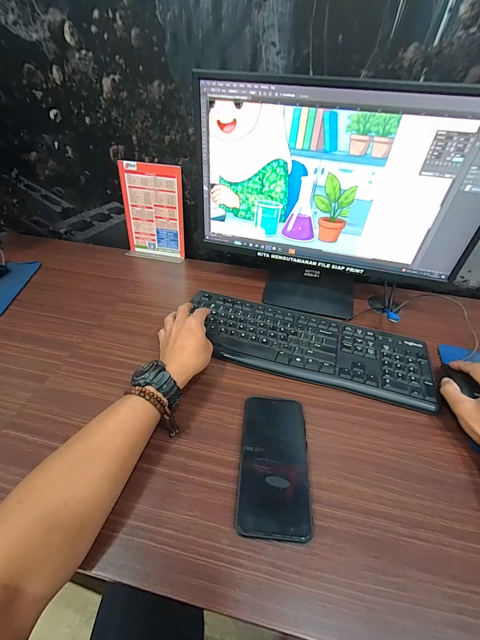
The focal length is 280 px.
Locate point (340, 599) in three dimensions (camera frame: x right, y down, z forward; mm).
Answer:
(92, 256, 252)

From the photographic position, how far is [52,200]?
2.408 ft

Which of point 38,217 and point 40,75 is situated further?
point 38,217

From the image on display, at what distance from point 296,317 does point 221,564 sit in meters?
0.374

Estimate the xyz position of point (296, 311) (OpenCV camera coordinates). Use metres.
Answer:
(0.111, -0.016, 0.540)

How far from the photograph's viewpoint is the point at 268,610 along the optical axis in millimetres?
247

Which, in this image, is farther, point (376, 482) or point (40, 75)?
point (40, 75)

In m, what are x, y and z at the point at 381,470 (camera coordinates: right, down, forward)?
(0.175, 0.185, 0.341)

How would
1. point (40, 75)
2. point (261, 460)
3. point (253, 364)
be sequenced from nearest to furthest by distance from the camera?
point (261, 460), point (253, 364), point (40, 75)

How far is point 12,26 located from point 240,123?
48.7 centimetres

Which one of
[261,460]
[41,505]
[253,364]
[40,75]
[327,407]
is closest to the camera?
[41,505]

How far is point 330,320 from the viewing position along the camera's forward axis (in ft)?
1.720

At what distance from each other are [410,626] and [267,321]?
39.1cm

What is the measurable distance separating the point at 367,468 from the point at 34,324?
589 mm

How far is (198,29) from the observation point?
466 mm

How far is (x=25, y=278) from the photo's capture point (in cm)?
62.0

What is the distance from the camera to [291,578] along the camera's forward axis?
0.861ft

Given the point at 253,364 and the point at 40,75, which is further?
the point at 40,75

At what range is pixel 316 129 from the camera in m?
0.432

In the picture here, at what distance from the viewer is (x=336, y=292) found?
608 mm

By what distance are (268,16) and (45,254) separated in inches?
27.01

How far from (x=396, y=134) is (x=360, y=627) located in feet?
1.905

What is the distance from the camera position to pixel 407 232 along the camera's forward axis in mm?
487
